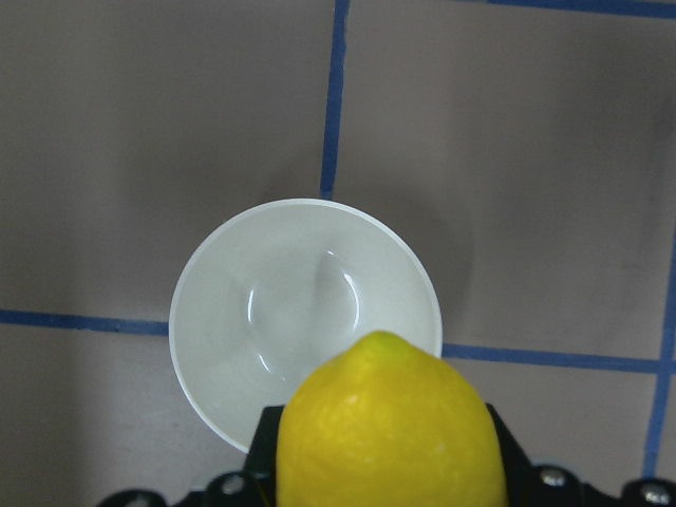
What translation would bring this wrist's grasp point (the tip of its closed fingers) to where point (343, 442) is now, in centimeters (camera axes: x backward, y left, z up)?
(5.6, 1.1, 1.8)

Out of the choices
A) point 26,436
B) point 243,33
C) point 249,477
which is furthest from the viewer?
point 26,436

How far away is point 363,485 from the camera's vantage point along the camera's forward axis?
10.0 cm

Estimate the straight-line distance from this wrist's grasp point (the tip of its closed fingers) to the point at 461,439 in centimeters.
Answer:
5.8

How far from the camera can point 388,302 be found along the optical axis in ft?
1.05

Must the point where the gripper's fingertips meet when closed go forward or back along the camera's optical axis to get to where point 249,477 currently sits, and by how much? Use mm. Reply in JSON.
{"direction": "back", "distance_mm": 46}

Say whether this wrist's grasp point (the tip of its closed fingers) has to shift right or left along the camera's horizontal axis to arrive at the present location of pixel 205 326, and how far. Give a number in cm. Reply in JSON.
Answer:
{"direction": "left", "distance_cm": 9.4}

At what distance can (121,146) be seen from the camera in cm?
33.1

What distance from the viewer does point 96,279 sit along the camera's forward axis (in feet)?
1.12

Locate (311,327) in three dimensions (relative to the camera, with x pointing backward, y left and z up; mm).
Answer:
(-340, 20, -51)

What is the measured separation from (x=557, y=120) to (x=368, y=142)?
126 mm

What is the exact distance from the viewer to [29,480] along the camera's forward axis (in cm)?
35.6

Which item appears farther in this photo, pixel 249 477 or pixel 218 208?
pixel 218 208

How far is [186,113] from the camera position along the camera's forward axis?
329mm

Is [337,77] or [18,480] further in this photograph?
[18,480]

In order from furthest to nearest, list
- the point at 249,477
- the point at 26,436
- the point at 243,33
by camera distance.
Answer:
the point at 26,436 → the point at 243,33 → the point at 249,477

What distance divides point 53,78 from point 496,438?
0.35 meters

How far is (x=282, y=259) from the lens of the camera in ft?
1.08

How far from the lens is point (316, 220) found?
0.29 meters

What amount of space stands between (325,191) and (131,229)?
5.35 inches

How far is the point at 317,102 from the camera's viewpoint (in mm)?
327

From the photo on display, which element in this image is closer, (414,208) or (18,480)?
(414,208)

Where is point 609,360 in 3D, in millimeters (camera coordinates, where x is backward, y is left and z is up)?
(-342, -188, -75)

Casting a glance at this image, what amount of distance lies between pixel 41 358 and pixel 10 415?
1.97 inches

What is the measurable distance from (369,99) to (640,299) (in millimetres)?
231

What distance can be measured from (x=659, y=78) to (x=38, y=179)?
422 millimetres

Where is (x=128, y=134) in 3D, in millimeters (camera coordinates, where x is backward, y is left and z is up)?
(-330, 143, 80)
